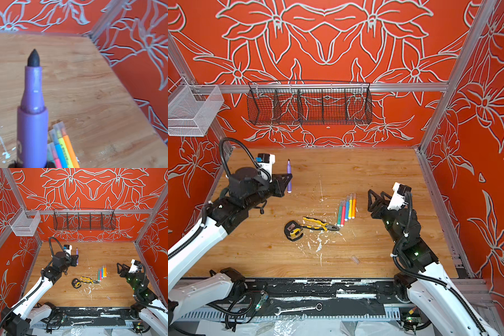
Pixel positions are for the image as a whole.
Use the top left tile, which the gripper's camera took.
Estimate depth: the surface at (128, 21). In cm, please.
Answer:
Roughly 83.8 centimetres.
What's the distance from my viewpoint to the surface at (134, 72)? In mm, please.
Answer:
About 851 millimetres from the camera.
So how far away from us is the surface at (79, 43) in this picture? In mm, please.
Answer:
It's about 795 millimetres away.
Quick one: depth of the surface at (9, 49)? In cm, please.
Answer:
About 52.2 centimetres.
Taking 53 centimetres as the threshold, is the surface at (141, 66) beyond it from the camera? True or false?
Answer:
true
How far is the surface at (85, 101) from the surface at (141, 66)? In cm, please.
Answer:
The distance is about 33.9 centimetres.
